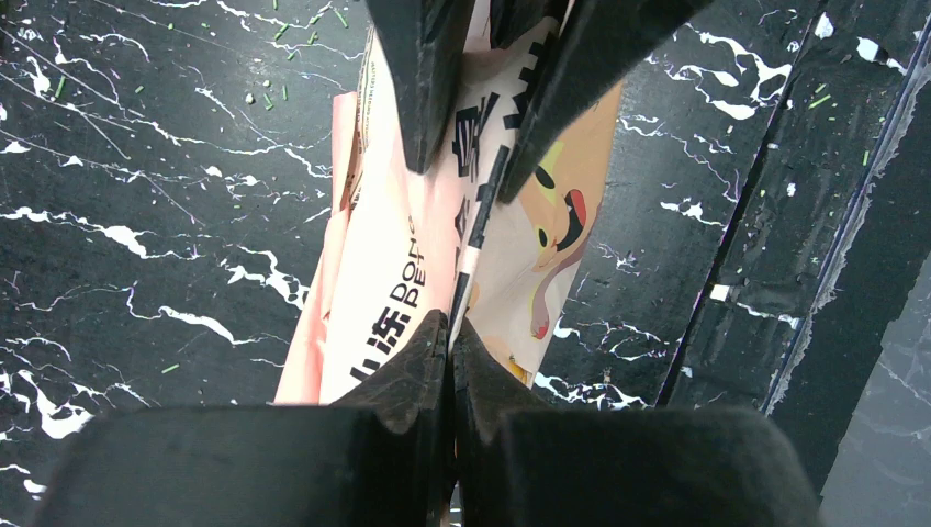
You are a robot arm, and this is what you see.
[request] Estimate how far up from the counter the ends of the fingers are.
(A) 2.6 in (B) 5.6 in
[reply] (B) 5.6 in
